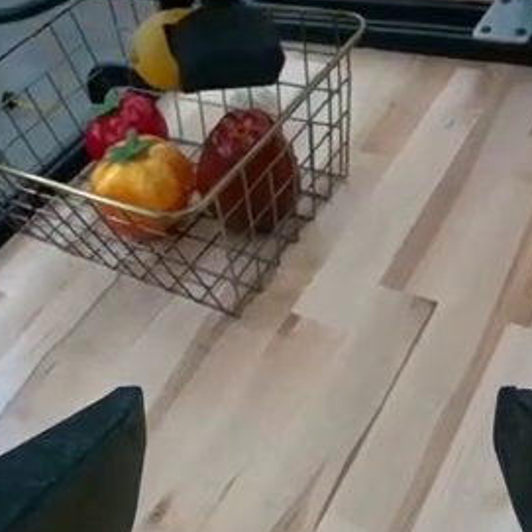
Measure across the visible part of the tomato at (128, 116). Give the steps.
True span ≈ 6.6 cm
Edge pixels: (84, 131), (157, 108)
Apparent span = √((157 − 84)² + (131 − 108)²) = 77 px
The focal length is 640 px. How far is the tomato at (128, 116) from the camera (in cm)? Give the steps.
Distance from the camera = focal length × true span ÷ apparent span = 640 × 6.6 ÷ 77 = 54.9 cm
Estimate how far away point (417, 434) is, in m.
0.353
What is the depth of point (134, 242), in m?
0.508
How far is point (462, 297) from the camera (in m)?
0.409
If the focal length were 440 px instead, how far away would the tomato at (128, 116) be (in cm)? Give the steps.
Distance from the camera = focal length × true span ÷ apparent span = 440 × 6.6 ÷ 77 = 37.7 cm
